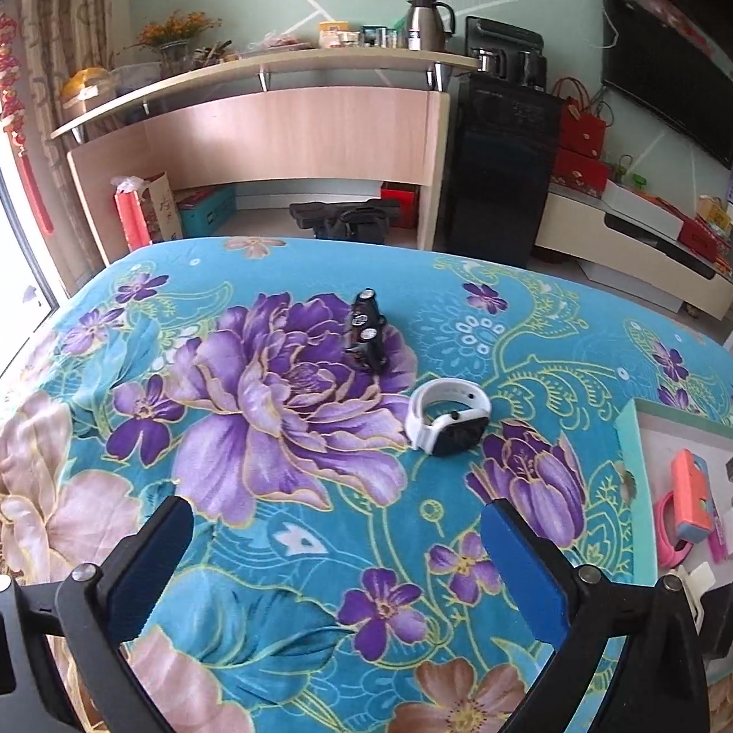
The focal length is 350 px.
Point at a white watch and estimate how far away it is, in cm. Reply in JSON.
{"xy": [449, 423], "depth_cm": 18.9}
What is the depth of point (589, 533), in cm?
16.8
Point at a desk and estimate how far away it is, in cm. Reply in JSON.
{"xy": [270, 592], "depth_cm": 15.9}
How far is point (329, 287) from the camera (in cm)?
31.8
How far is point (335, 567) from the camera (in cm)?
16.8
